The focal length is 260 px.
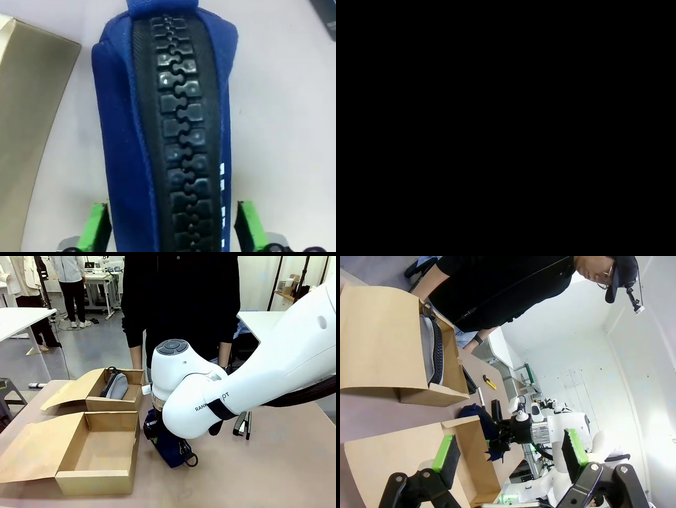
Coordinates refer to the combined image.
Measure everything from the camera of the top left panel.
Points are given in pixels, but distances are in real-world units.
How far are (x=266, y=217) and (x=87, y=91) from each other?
16.7 centimetres

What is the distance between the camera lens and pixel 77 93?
16.9 centimetres

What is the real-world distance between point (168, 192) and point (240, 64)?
0.116 metres

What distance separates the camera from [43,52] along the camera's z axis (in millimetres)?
110

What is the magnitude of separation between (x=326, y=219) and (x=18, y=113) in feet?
0.822

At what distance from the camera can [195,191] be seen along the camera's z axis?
0.089m

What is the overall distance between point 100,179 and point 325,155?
0.586 ft

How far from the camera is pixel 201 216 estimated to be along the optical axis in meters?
0.091

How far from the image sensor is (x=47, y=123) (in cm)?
16.1

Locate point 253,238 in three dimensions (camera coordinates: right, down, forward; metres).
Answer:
(0.039, 0.050, 0.106)

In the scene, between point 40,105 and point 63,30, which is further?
point 63,30

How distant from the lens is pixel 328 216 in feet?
0.643

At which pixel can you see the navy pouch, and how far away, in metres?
[167, 110], 0.088 metres

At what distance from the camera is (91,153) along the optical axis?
0.578 ft

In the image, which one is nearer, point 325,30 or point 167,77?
point 167,77

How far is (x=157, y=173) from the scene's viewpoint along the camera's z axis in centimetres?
8.9

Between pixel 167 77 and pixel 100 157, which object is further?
pixel 100 157

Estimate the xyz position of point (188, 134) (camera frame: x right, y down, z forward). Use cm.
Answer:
(0.7, 0.3, 8.8)
